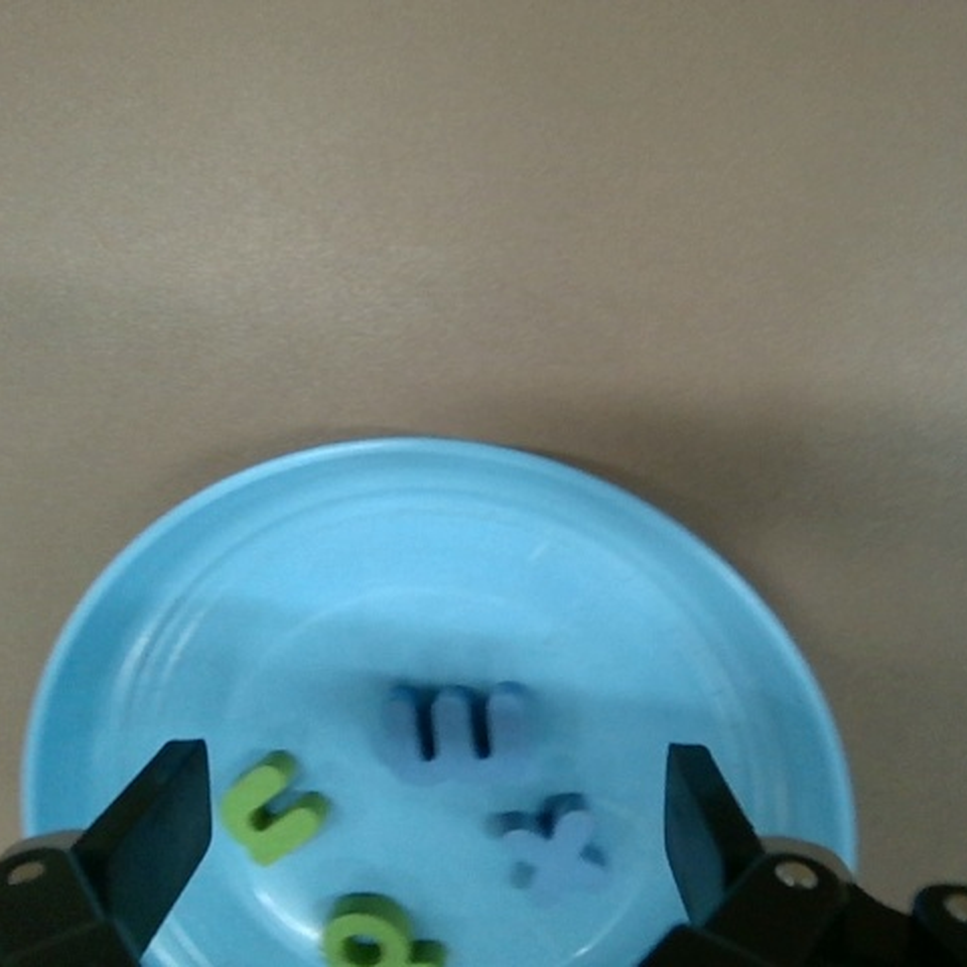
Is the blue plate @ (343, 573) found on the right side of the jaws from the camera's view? no
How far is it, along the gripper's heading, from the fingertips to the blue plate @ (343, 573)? 38 mm
